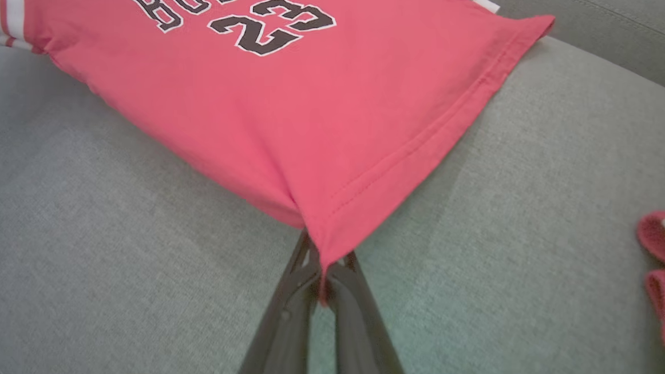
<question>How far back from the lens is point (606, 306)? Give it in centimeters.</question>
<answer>16.2cm</answer>
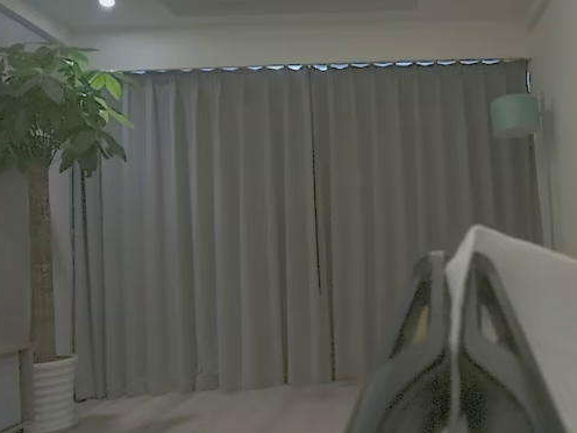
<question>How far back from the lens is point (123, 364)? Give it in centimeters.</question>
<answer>391.9cm</answer>
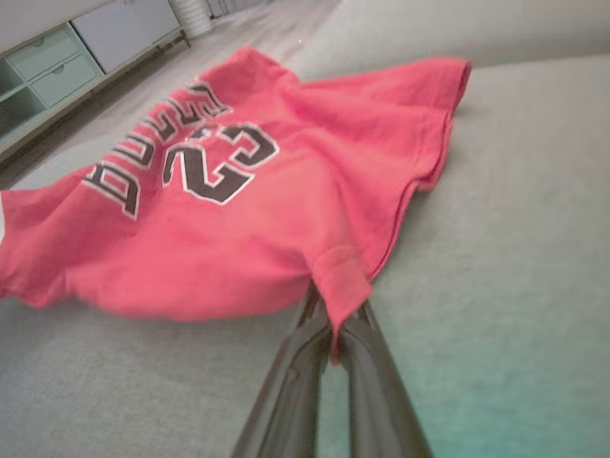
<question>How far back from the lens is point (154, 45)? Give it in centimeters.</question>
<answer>248.0cm</answer>
